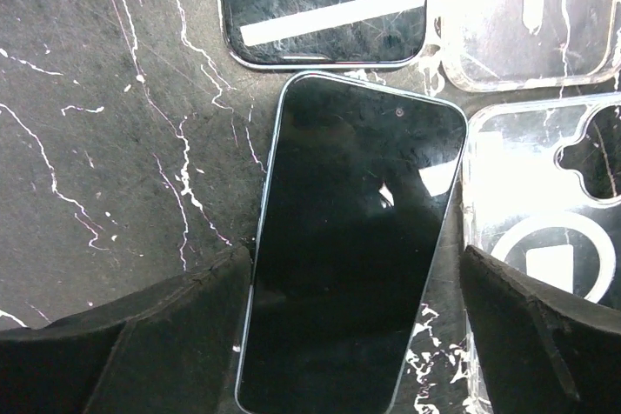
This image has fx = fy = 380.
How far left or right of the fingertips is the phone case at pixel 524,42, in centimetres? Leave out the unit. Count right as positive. 6.7
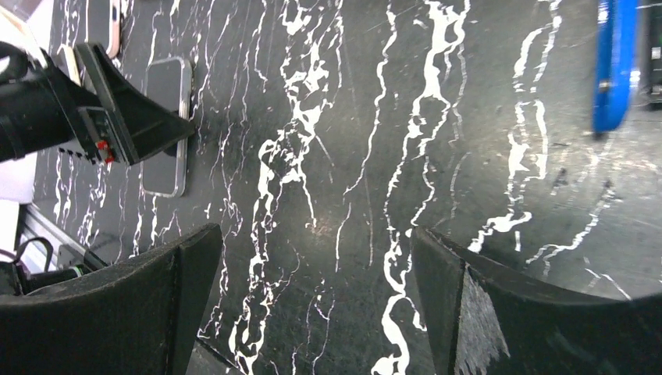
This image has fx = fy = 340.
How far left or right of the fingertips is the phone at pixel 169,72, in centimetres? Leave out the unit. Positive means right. -17.5
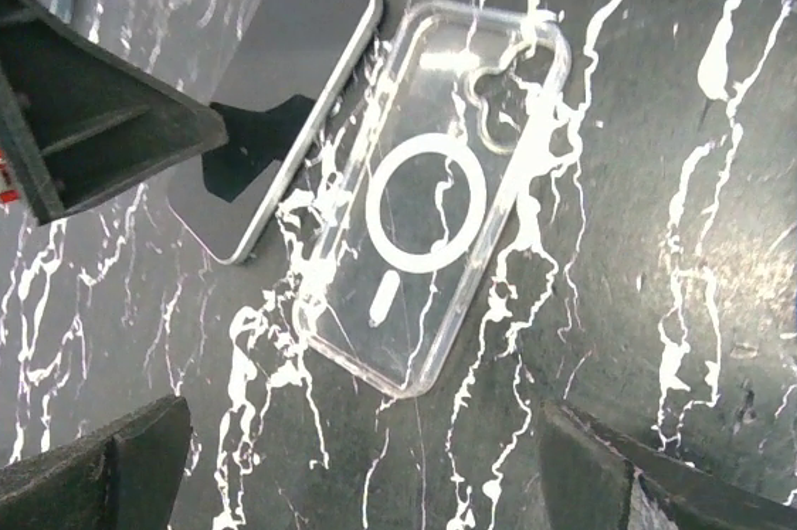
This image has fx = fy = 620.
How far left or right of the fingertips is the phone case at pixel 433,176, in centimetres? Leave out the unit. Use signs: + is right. 2.7
